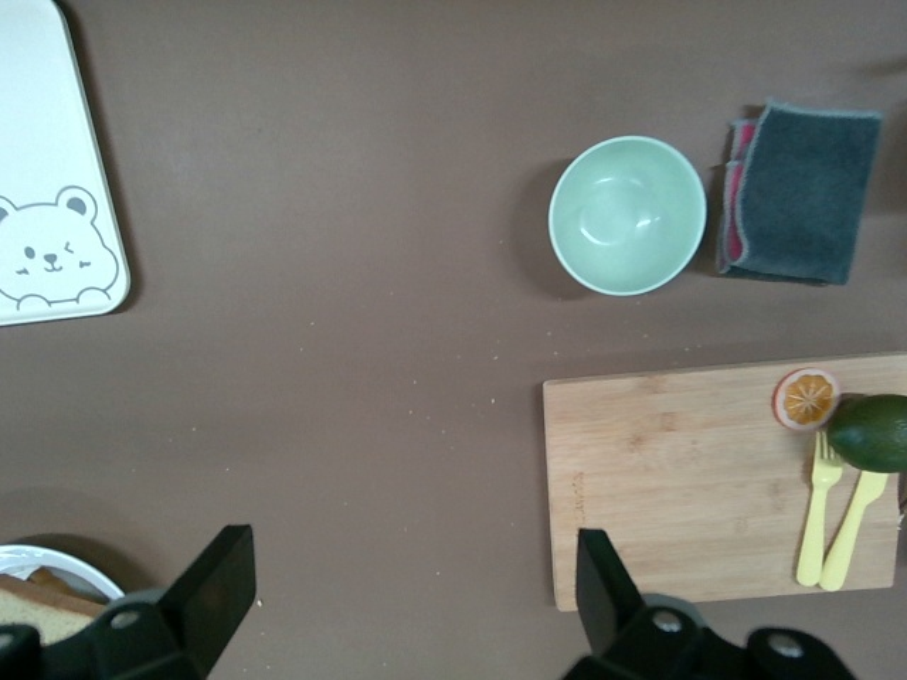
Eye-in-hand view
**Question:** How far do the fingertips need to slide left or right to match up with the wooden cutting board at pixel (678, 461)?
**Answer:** It's 21.7 cm to the right.

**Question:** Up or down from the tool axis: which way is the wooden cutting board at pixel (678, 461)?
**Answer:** Go down.

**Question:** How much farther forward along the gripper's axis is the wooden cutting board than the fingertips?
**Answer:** 32.9 cm forward.

